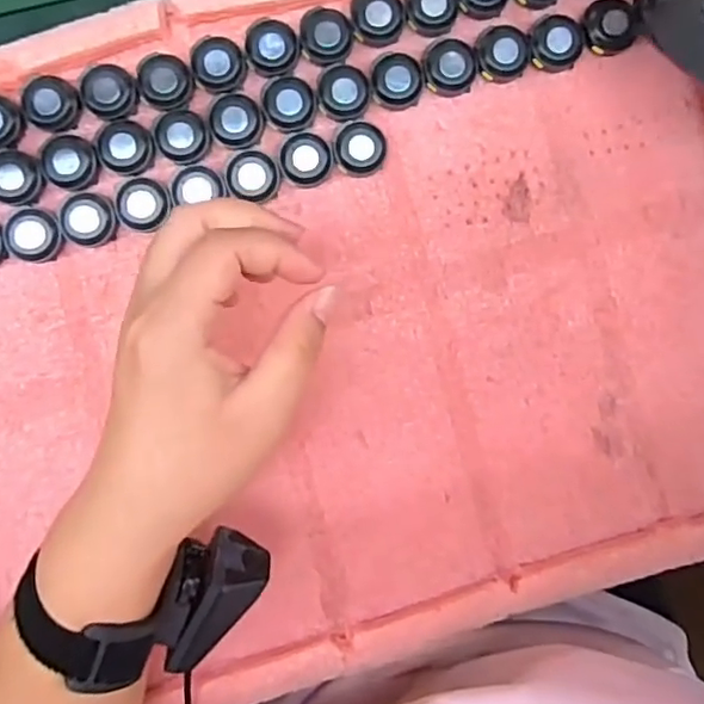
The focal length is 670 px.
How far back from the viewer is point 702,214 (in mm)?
378

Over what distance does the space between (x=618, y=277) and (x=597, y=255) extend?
0.017 meters

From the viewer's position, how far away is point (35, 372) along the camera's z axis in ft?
1.214

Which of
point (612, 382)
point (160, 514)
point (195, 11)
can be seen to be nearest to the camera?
point (160, 514)

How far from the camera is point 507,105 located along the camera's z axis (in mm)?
368

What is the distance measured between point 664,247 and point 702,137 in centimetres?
6.8

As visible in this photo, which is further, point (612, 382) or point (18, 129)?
point (612, 382)

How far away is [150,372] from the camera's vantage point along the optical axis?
23.1 cm

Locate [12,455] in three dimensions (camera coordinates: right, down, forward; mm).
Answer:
(-186, 55, 375)

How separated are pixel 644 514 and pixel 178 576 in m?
0.261

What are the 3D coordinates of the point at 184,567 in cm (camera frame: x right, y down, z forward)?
(-7.7, 9.7, 31.8)

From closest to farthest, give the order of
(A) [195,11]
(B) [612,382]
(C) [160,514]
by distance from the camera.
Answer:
(C) [160,514] < (A) [195,11] < (B) [612,382]

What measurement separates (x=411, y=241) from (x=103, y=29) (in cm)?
20.1

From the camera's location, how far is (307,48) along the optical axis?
349 millimetres

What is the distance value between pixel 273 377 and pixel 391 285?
0.486 ft

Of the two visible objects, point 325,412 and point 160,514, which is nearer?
point 160,514

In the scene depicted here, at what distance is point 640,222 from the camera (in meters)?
0.379

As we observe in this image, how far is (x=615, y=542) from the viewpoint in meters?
0.389

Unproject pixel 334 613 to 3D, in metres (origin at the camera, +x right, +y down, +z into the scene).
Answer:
(-0.010, 0.145, 0.394)

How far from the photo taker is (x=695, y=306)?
0.384m

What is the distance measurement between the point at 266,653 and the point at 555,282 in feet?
0.862

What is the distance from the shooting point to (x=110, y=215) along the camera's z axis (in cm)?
35.3

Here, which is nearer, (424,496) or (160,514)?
(160,514)
